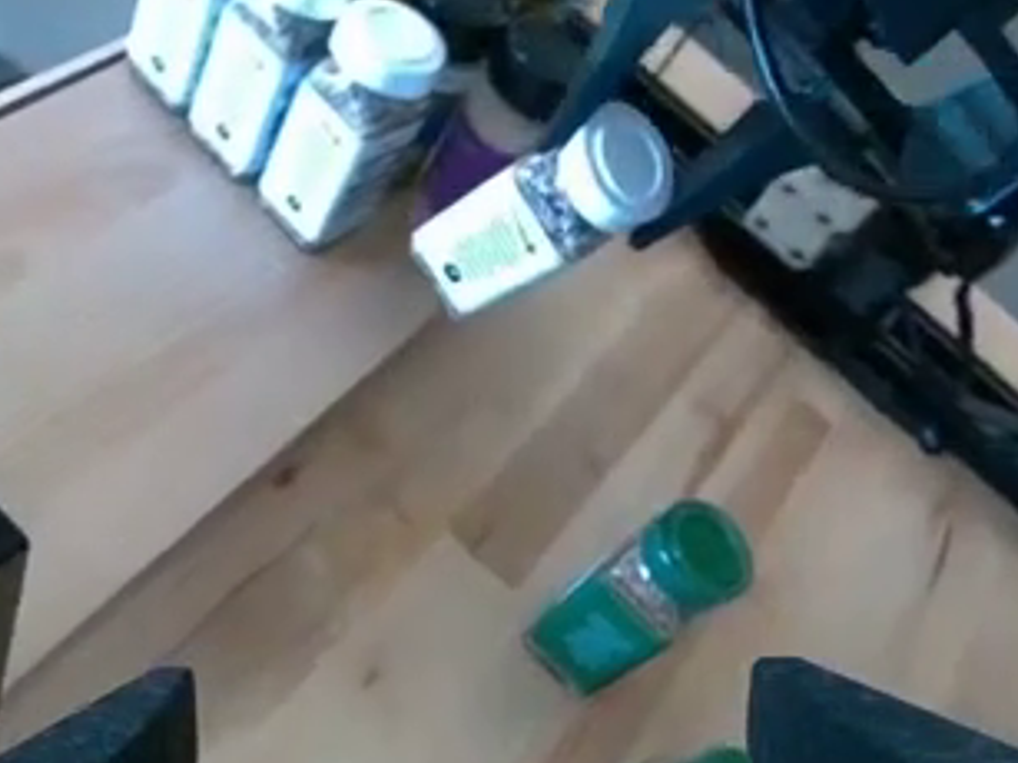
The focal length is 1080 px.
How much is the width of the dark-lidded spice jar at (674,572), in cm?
4.2 centimetres
